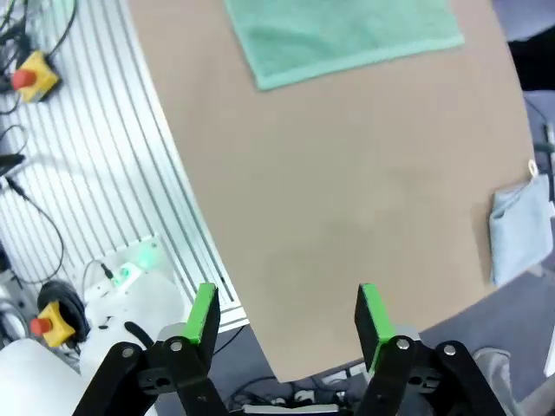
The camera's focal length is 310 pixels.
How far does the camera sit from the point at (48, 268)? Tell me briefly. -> The camera is 56 cm from the point at (48, 268).
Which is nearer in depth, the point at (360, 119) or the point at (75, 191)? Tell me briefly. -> The point at (360, 119) is the nearer one.
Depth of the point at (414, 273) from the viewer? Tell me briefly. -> 47 cm from the camera.
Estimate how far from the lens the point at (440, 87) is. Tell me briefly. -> It's about 41 cm away.
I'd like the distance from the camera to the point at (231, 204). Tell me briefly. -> Maybe 42 cm.
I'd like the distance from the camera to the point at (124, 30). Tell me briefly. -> I'd estimate 47 cm.
